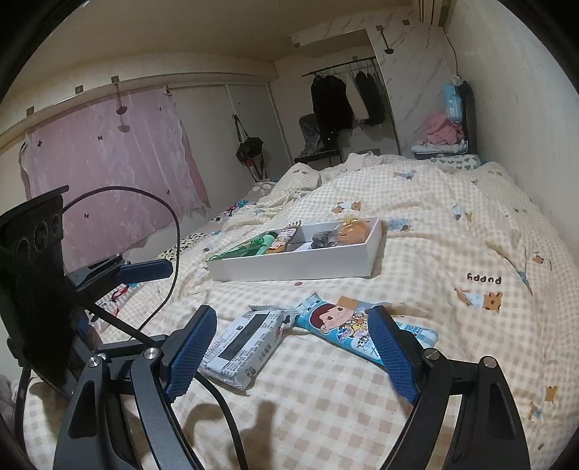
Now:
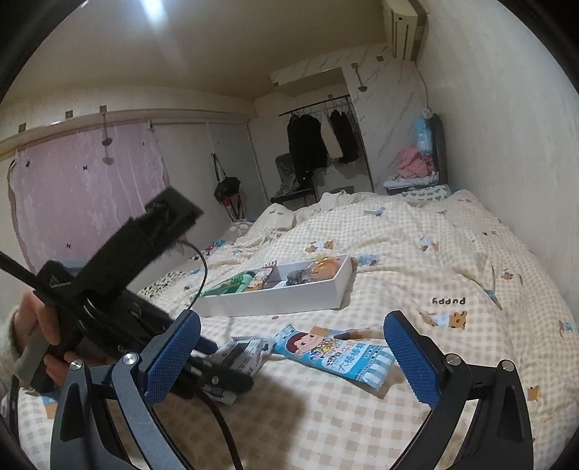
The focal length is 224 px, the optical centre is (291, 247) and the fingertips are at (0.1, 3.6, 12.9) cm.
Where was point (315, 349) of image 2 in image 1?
[344, 326]
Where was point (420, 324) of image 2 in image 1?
[455, 301]
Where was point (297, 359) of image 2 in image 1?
[322, 336]
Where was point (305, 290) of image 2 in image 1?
[332, 253]
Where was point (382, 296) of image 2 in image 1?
[416, 266]
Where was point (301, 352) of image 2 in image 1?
[327, 328]
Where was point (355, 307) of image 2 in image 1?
[388, 276]
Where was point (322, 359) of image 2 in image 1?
[351, 339]
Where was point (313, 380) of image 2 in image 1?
[340, 364]
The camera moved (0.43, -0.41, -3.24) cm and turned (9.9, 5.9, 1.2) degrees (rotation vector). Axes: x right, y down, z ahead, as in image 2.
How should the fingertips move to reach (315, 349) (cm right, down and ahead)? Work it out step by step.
In image 1: (344, 326)
Lens distortion: too large to triangulate
Estimated depth: about 18.7 cm
Right of the camera: about 2.2 cm
Down from the camera: about 9.2 cm
Offset = (right, down, depth) - fingertips = (2.2, 9.2, 18.7) - (0.1, 3.6, 12.9) = (2.1, 5.6, 5.8) cm
Between the fingers? no
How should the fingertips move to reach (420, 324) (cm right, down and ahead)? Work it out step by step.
In image 1: (455, 301)
Lens distortion: too large to triangulate
Estimated depth: about 22.6 cm
Right of the camera: about 15.5 cm
Down from the camera: about 9.2 cm
Offset = (right, down, depth) - fingertips = (15.5, 9.2, 22.6) - (0.1, 3.6, 12.9) = (15.4, 5.6, 9.7) cm
Between the fingers? no
